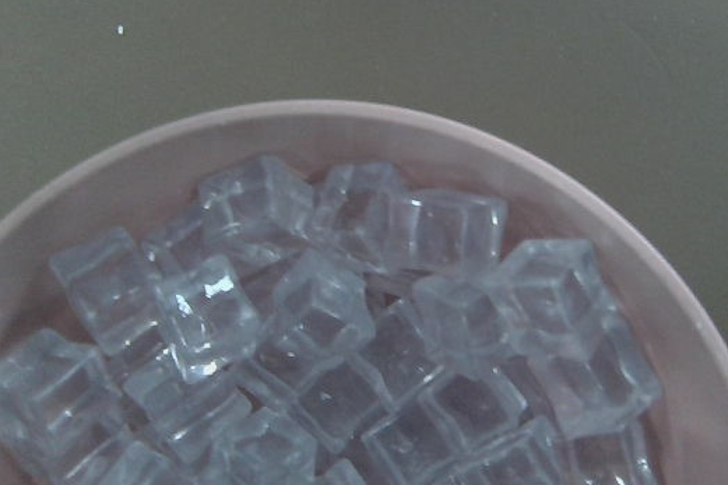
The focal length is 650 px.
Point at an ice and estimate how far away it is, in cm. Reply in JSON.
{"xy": [105, 274], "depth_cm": 16.6}
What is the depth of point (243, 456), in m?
0.174
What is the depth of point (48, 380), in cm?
16.3
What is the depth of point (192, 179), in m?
0.165
